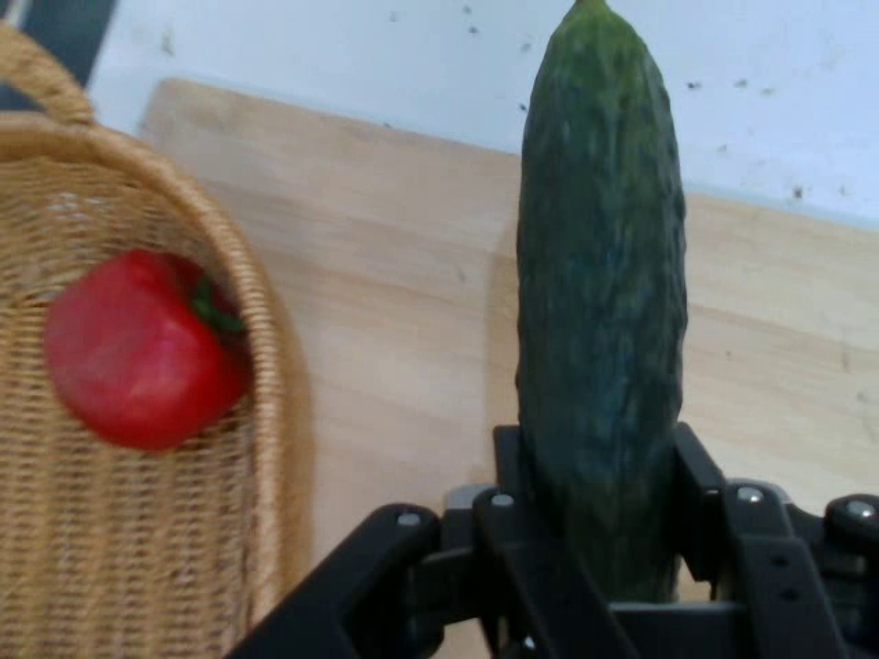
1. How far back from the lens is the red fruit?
11.7 in
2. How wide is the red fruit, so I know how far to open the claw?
2.7 in
